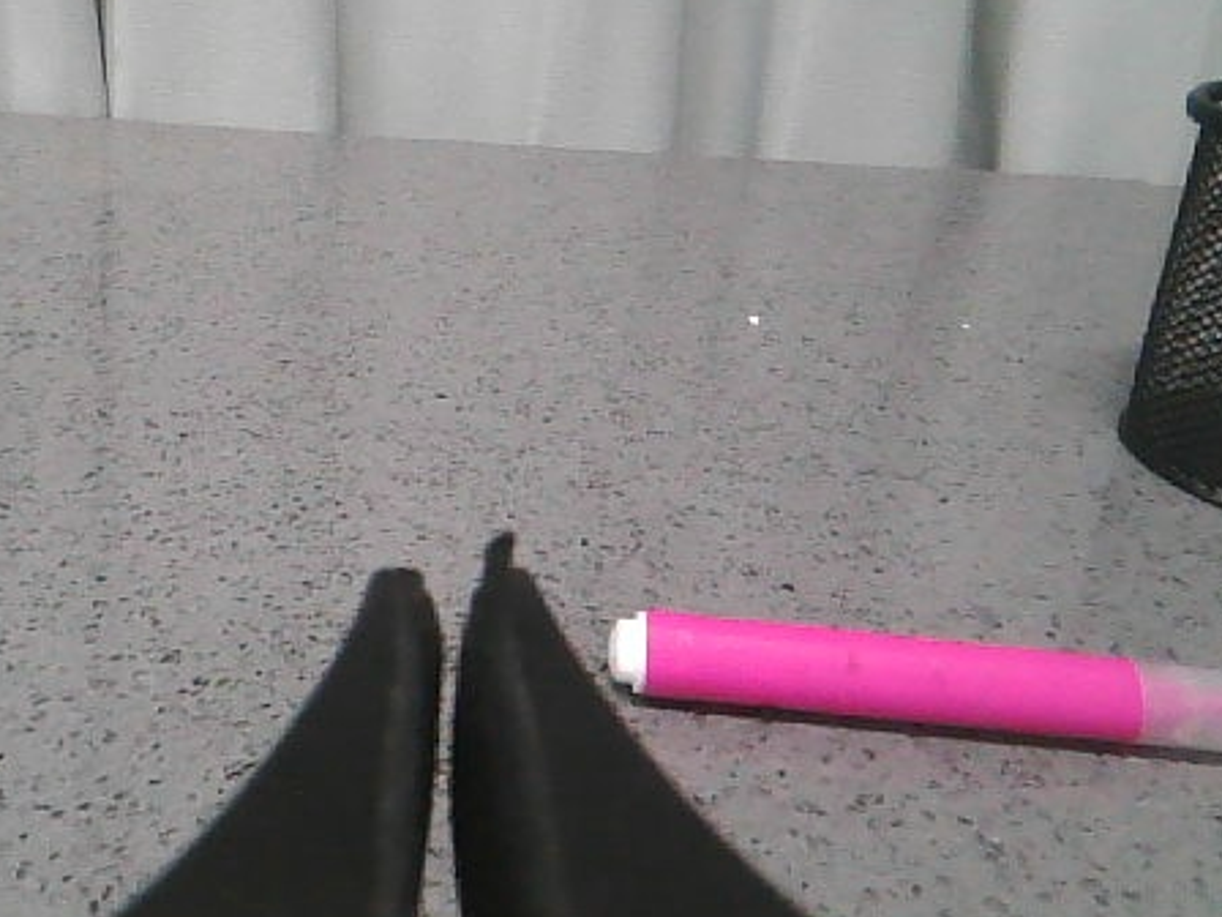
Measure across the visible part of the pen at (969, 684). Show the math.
True span ~ 1.6 cm
Opposite edges: (965, 728), (974, 642)
Apparent span = sqrt((974 - 965)**2 + (728 - 642)**2) = 86 px
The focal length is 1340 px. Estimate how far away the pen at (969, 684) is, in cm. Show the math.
Depth = focal length * true span / apparent span = 1340 * 1.6 / 86 = 24.9 cm
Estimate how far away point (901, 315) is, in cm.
46.0
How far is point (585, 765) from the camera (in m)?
0.081
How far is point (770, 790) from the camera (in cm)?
23.9
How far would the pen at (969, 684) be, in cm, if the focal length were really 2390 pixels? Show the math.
Depth = focal length * true span / apparent span = 2390 * 1.6 / 86 = 44.5 cm
